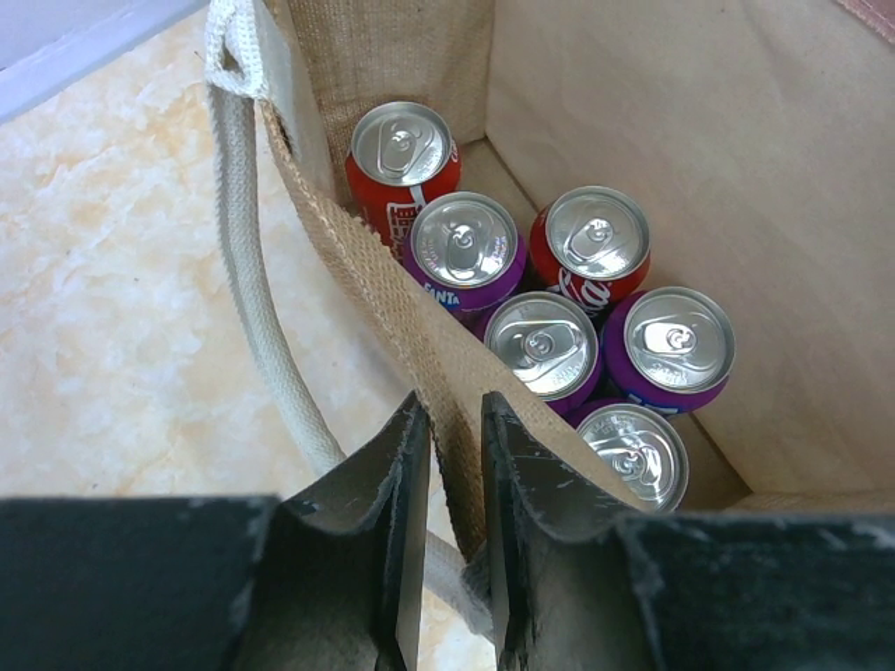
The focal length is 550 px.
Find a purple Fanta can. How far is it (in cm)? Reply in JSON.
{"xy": [539, 332], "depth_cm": 26.2}
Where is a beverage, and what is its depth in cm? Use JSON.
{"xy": [464, 248], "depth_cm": 27.6}
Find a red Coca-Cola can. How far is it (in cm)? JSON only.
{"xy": [402, 164], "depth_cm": 29.0}
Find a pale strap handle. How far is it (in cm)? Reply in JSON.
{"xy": [244, 41], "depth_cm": 13.3}
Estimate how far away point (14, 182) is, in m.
0.416
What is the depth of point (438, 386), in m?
0.141
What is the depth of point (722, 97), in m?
0.233
